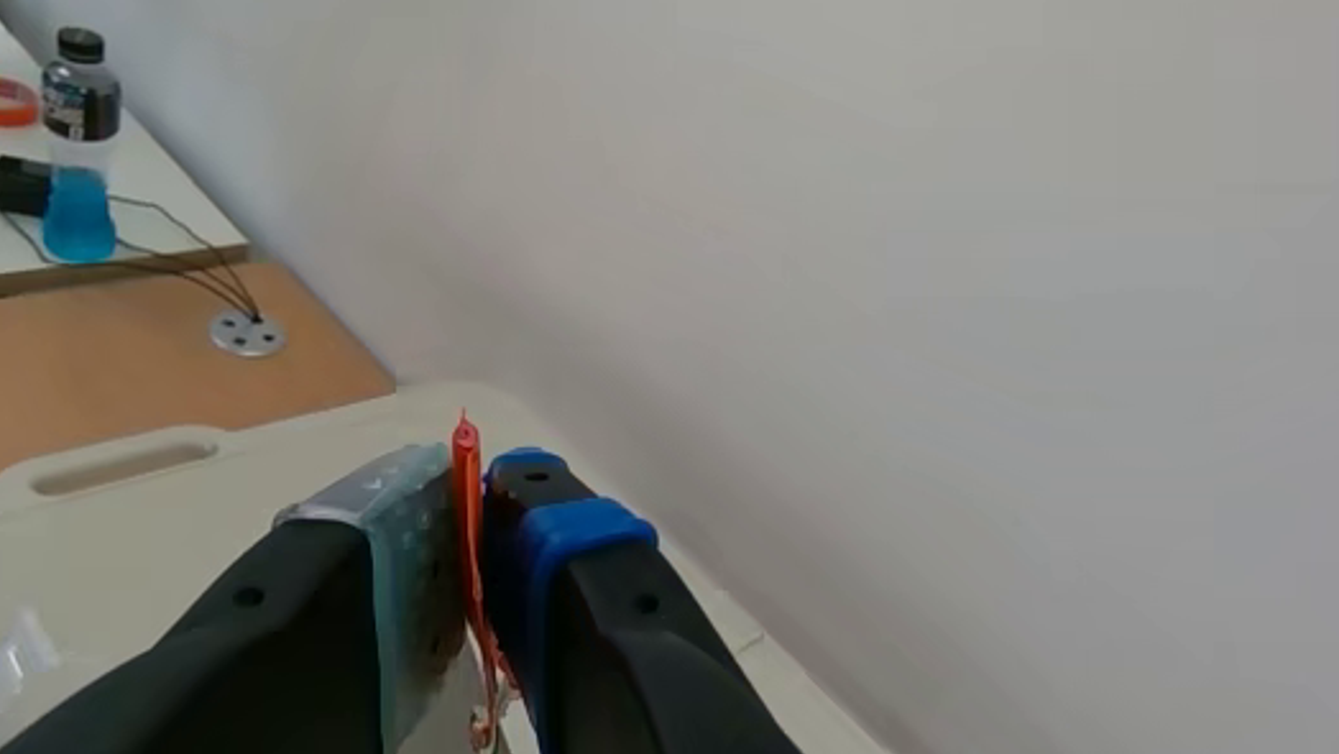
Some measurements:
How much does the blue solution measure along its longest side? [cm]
approximately 9.2cm
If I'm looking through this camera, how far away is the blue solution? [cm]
approximately 101.6cm
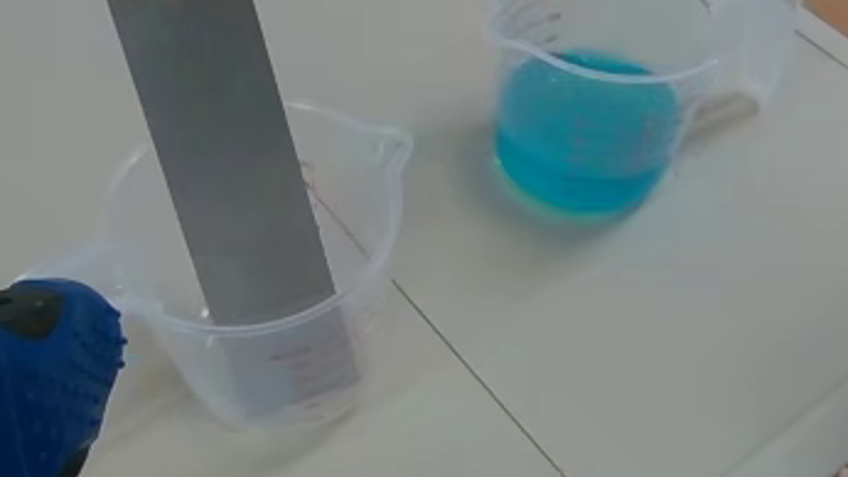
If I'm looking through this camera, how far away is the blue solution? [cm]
approximately 37.4cm
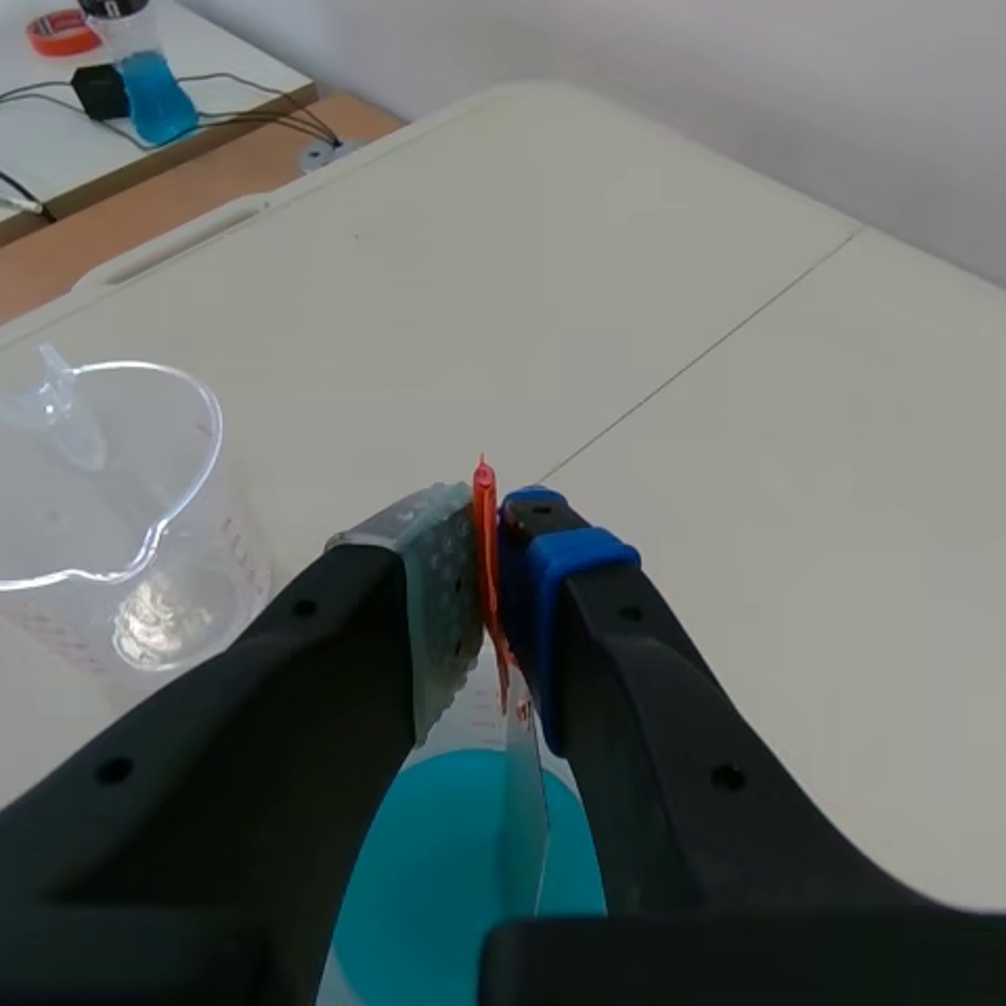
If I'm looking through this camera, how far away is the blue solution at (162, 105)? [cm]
approximately 90.1cm
